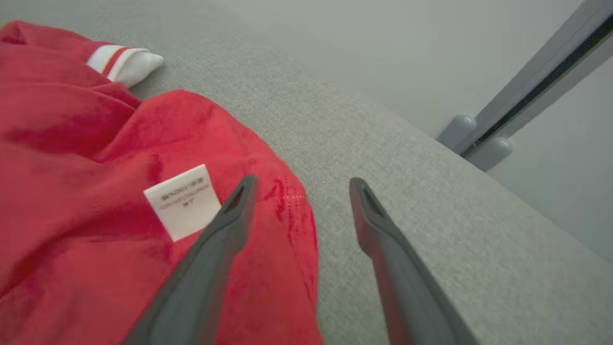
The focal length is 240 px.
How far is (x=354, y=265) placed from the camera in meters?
0.14

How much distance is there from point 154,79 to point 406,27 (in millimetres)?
397

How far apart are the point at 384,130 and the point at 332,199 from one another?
10.4 cm

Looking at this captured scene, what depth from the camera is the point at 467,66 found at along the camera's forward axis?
371 mm

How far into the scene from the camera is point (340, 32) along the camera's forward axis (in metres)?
0.48

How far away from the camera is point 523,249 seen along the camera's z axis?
17.5cm

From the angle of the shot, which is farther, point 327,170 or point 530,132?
point 530,132

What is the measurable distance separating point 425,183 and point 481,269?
0.07m

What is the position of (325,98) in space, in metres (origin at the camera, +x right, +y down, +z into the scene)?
(0.021, -0.073, 0.239)

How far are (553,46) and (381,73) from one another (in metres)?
0.25

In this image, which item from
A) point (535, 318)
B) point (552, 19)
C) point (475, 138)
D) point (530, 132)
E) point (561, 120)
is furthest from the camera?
point (475, 138)

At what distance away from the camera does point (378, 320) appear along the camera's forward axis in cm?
12.7

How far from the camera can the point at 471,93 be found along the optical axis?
1.268ft

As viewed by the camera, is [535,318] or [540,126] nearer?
[535,318]

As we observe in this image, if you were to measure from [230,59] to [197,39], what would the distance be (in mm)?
52

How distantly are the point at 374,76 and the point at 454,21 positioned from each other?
16.4 centimetres

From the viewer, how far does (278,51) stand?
0.915 ft

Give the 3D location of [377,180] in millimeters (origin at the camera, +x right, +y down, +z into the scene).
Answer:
(57, 8, 185)

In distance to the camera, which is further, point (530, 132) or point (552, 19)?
point (530, 132)

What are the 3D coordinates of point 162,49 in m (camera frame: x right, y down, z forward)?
(-0.145, -0.123, 0.235)

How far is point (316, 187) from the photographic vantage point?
169 millimetres

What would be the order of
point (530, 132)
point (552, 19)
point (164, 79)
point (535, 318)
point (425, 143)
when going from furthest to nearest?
1. point (530, 132)
2. point (552, 19)
3. point (425, 143)
4. point (164, 79)
5. point (535, 318)

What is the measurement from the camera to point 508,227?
18.6 centimetres
